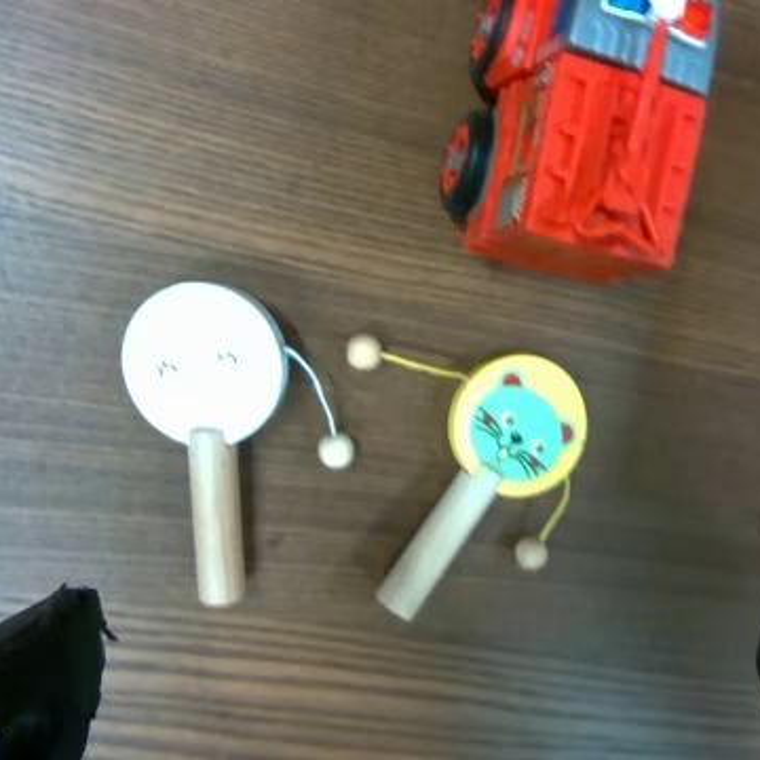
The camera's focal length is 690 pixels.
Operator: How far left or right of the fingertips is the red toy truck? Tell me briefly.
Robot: About 3.5 cm to the right.
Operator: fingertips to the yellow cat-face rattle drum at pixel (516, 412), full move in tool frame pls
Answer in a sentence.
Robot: It's 2.8 cm to the right, 4.3 cm down and 14.0 cm forward in the gripper's frame.
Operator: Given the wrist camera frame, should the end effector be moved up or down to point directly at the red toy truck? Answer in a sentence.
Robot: Go up.
